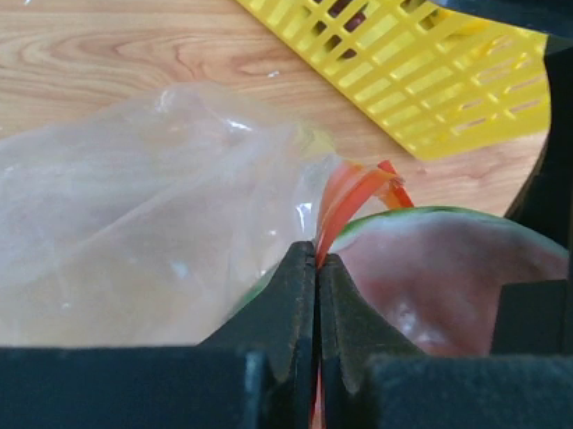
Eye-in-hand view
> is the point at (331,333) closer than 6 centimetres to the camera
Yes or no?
No
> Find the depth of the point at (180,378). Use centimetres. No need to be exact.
3 centimetres
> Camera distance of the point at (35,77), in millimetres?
332 millimetres
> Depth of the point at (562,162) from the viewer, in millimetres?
162 millimetres
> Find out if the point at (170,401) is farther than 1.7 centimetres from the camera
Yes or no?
Yes
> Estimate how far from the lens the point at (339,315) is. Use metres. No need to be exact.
0.10 metres
